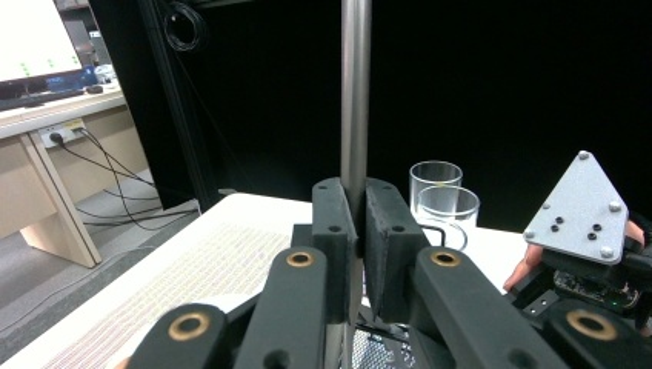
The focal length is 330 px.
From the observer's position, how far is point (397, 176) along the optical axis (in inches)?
48.33

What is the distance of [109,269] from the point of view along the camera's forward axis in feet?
5.091

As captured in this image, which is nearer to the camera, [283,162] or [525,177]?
[525,177]

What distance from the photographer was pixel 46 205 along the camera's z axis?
1.387 m

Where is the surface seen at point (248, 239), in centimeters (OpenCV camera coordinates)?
(-11.8, 8.3, 51.5)

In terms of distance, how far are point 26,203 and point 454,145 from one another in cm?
165.1

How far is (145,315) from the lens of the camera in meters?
0.394

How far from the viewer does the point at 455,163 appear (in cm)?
111.4

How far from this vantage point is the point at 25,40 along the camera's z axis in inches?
58.43

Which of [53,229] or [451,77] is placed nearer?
[451,77]

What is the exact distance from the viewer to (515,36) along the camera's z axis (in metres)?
0.894

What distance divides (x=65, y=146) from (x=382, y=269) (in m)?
1.727

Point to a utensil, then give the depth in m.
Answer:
[355,93], 0.095 m

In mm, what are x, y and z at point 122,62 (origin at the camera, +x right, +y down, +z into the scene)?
(-787, -479, 1283)

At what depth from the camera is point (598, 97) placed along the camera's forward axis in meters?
0.879

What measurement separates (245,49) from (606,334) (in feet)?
4.490

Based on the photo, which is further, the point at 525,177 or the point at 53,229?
the point at 53,229

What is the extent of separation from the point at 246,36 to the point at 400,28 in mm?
573
